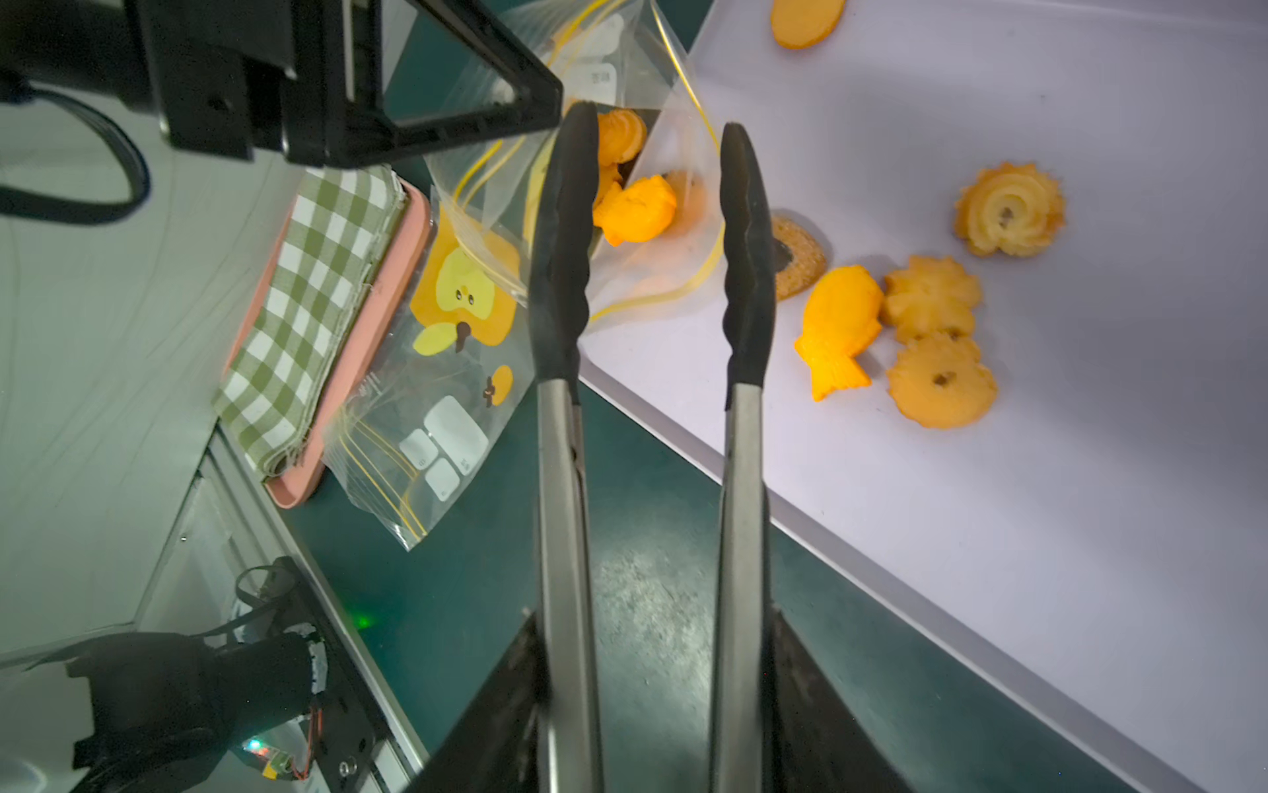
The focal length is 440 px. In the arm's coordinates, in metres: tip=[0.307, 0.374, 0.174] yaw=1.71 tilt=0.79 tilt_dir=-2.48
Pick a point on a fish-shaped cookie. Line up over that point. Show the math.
Fish-shaped cookie: at (837, 329)
Where the gripper would land: (652, 640)
Offset right in the image ≈ 0.033 m
Offset up in the image ≈ 0.099 m
Image right, in the arm's axes = (cos(yaw), sin(yaw)) = (cos(1.71), sin(1.71)) = (-0.139, 0.990)
Image up, in the arm's axes = (-sin(yaw), cos(yaw)) = (-0.990, -0.139)
Move = offset right * image right + offset up * image up = 0.033 * (-0.139, 0.990) + 0.099 * (-0.990, -0.139) = (-0.103, 0.019) m
Target = tip + move = (0.307, 0.374) + (-0.103, 0.019) = (0.204, 0.393) m
Length of the move = sqrt((-0.103)^2 + 0.019^2) = 0.105 m
Lined up already (within 0.02 m)? 0.105 >= 0.02, so no
